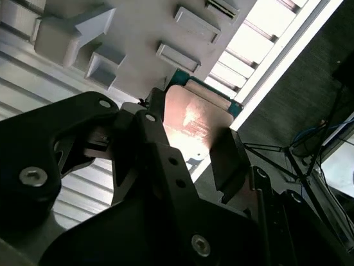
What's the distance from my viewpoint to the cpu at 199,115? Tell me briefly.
Close to 5.7in.

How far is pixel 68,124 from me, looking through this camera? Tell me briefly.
Approximately 3.3in.

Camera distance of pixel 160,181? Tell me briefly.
3.0in.

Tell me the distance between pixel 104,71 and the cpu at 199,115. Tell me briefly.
Straight line: 9.4in.

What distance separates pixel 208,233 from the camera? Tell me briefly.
I'd estimate 2.6in.

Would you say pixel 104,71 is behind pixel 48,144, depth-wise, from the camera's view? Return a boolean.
true

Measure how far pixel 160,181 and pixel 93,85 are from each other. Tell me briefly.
12.7in or so.

